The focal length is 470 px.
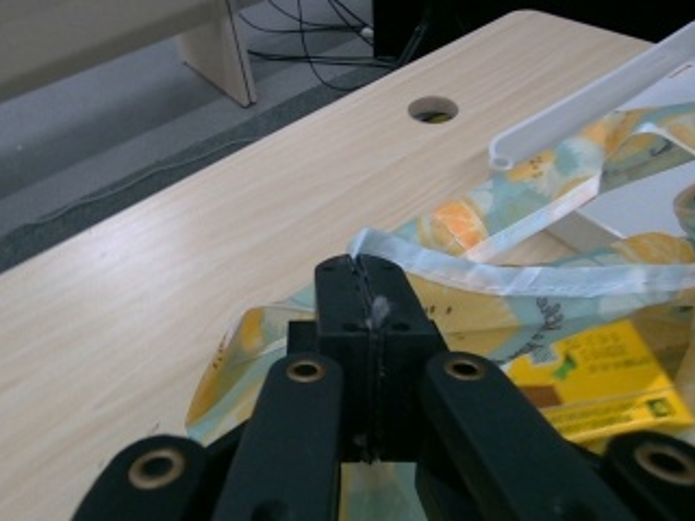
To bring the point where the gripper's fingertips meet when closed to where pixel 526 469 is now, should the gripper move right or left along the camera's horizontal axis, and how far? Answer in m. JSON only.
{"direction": "right", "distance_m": 0.018}

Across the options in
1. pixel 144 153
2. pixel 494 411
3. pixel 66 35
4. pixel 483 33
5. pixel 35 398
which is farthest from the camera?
pixel 144 153

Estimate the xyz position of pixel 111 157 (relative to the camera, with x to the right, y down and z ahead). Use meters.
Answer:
(-0.884, -0.387, 1.707)

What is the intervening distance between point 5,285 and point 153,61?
2191mm

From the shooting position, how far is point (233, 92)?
72.77 inches

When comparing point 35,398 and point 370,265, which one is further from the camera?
point 35,398

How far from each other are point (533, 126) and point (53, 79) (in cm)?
148.5

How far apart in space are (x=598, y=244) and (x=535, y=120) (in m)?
0.123

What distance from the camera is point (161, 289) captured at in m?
0.352

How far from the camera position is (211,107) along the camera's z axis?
6.211 feet

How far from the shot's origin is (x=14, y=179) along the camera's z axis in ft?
5.444

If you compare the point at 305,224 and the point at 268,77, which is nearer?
the point at 305,224

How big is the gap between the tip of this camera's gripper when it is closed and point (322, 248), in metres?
0.255

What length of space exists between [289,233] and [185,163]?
141.2cm

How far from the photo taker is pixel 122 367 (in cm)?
30.9

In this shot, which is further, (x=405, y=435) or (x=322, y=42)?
(x=322, y=42)

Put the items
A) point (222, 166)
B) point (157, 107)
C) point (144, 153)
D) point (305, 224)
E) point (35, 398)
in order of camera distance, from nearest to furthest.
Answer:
point (35, 398)
point (305, 224)
point (222, 166)
point (144, 153)
point (157, 107)

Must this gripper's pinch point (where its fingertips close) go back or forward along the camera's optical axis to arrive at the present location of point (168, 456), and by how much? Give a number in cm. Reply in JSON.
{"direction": "back", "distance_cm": 5.6}

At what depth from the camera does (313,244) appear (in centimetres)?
37.2

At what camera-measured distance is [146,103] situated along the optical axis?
1.950 m

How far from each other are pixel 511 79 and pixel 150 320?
0.432m

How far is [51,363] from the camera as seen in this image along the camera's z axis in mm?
314

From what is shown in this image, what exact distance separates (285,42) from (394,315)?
216.5 centimetres

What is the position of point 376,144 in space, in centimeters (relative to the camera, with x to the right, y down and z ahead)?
(2.7, -11.1, 45.2)

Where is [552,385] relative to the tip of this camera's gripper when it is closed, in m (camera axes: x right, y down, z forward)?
(0.069, 0.036, 0.056)

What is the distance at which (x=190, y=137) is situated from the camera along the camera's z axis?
1.756 meters

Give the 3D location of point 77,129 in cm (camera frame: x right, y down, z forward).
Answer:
(-111.2, -54.1, 186.1)
